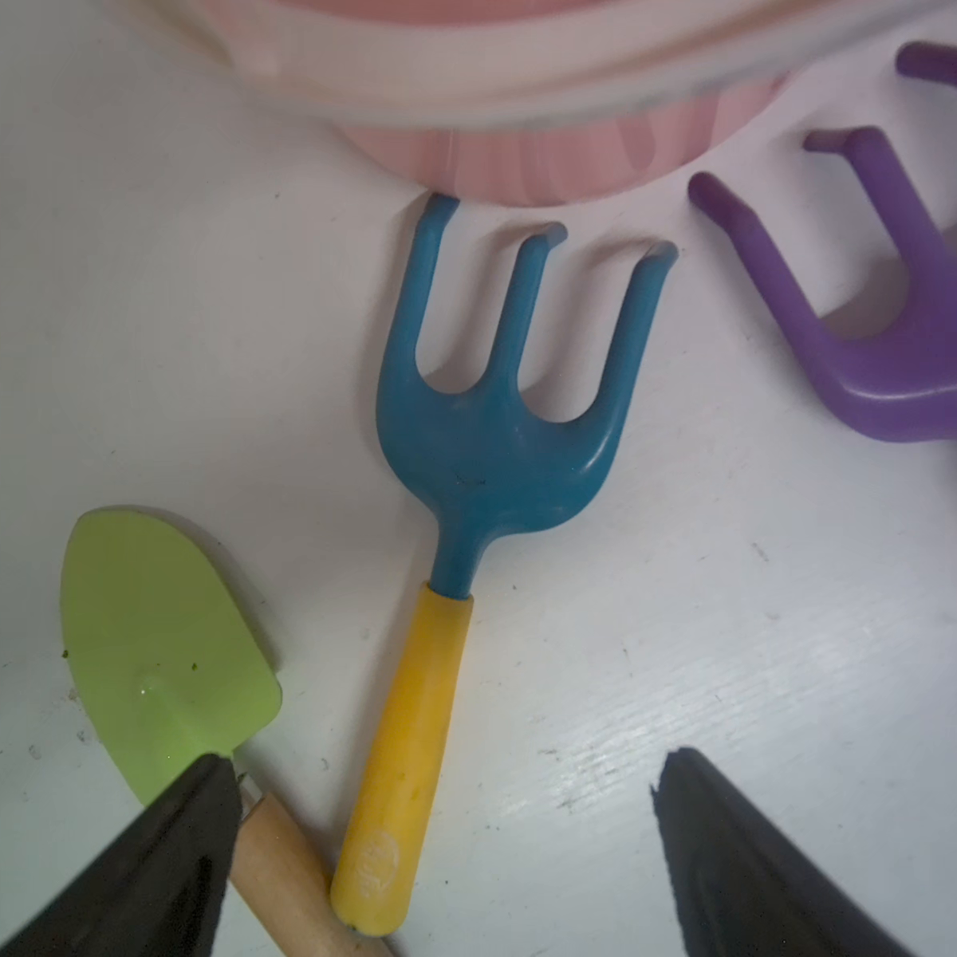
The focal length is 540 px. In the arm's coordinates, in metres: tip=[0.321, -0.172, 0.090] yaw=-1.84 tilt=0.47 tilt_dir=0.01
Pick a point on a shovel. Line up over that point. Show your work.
Shovel: pixel (163, 637)
Going straight down, the gripper lands at: (485, 633)
Offset right in the image ≈ -0.107 m
Offset up in the image ≈ -0.002 m
Image right, in the arm's axes = (cos(yaw), sin(yaw)) = (cos(-1.84), sin(-1.84)) = (-0.266, -0.964)
Image up, in the arm's axes = (-sin(yaw), cos(yaw)) = (0.964, -0.266)
Move = offset right × image right + offset up × image up = -0.107 × (-0.266, -0.964) + (-0.002) × (0.964, -0.266) = (0.027, 0.104) m
New position = tip + move = (0.321, -0.172) + (0.027, 0.104) = (0.348, -0.068) m
Distance to move = √(0.027² + 0.104²) = 0.107 m
Lined up already (within 0.02 m)? 0.107 ≥ 0.02, so no
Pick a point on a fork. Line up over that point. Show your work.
Fork: pixel (503, 414)
Going straight down, the gripper lands at: (485, 633)
Offset right in the image ≈ 0.006 m
Offset up in the image ≈ 0.065 m
Image right, in the arm's axes = (cos(yaw), sin(yaw)) = (cos(-1.84), sin(-1.84)) = (-0.266, -0.964)
Image up, in the arm's axes = (-sin(yaw), cos(yaw)) = (0.964, -0.266)
Move = offset right × image right + offset up × image up = 0.006 × (-0.266, -0.964) + 0.065 × (0.964, -0.266) = (0.061, -0.023) m
New position = tip + move = (0.321, -0.172) + (0.061, -0.023) = (0.382, -0.195) m
Distance to move = √(0.061² + (-0.023)²) = 0.065 m
Lined up already (within 0.02 m)? 0.065 ≥ 0.02, so no
